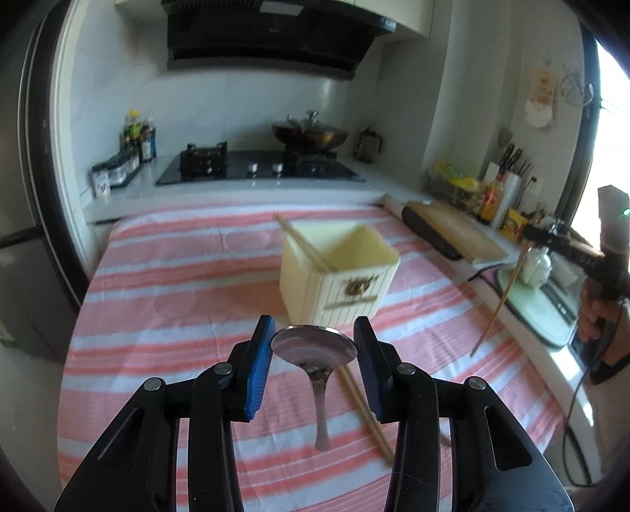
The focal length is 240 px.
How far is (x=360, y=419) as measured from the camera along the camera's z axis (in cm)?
26.8

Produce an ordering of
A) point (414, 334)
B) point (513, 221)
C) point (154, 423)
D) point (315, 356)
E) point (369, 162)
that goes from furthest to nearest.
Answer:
point (369, 162) > point (513, 221) > point (414, 334) > point (315, 356) > point (154, 423)

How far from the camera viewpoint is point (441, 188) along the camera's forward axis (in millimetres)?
864

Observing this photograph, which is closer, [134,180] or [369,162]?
[134,180]

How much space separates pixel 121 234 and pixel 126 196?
0.495 ft

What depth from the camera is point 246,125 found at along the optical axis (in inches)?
39.94

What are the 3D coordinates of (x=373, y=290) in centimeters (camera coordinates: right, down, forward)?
(9.3, 4.5, 36.2)

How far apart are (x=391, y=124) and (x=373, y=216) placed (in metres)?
0.628

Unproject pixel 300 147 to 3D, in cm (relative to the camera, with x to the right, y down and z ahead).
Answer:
(-4.7, -43.2, 85.2)

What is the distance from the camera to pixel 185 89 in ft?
2.594

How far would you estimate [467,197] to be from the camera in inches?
31.47

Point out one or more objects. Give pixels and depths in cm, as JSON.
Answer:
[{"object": "steel spoon", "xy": [315, 351], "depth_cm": 10.9}]

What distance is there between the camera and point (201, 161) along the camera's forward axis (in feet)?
2.513

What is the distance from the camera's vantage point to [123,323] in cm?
30.7

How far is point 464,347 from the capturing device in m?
0.378

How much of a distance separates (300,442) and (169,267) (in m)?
0.399

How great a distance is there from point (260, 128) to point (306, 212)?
2.195 ft

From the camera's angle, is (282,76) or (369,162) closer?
(282,76)
